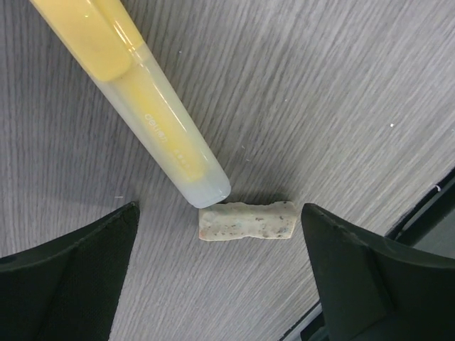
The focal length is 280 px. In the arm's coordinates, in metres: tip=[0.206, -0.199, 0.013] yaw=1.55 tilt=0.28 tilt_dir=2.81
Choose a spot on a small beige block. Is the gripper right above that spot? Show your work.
Small beige block: at (248, 221)
Where the gripper would land: (221, 206)
Error right in the image: about 0.014 m
Error up in the image: about -0.007 m
Image right, in the arm's axes = (cos(yaw), sin(yaw)) = (cos(1.55), sin(1.55)) = (0.021, 1.000)
Image up, in the arm's axes = (-sin(yaw), cos(yaw)) = (-1.000, 0.021)
Move = error right * image right + error up * image up = 0.014 * (0.021, 1.000) + (-0.007) * (-1.000, 0.021) = (0.007, 0.014) m
New position = tip + move = (0.206, -0.199) + (0.007, 0.014) = (0.213, -0.185) m
Length of the move = sqrt(0.007^2 + 0.014^2) = 0.016 m
Lined up (within 0.02 m)? 0.016 < 0.02, so yes
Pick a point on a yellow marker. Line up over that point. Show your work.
Yellow marker: at (143, 99)
Where the gripper would land: (221, 206)
Error right in the image: about -0.029 m
Error up in the image: about 0.063 m
Image right, in the arm's axes = (cos(yaw), sin(yaw)) = (cos(1.55), sin(1.55)) = (0.021, 1.000)
Image up, in the arm's axes = (-sin(yaw), cos(yaw)) = (-1.000, 0.021)
Move = error right * image right + error up * image up = -0.029 * (0.021, 1.000) + 0.063 * (-1.000, 0.021) = (-0.064, -0.028) m
New position = tip + move = (0.206, -0.199) + (-0.064, -0.028) = (0.142, -0.227) m
Length of the move = sqrt((-0.064)^2 + (-0.028)^2) = 0.070 m
Lined up before moving (within 0.02 m)? 0.070 >= 0.02, so no
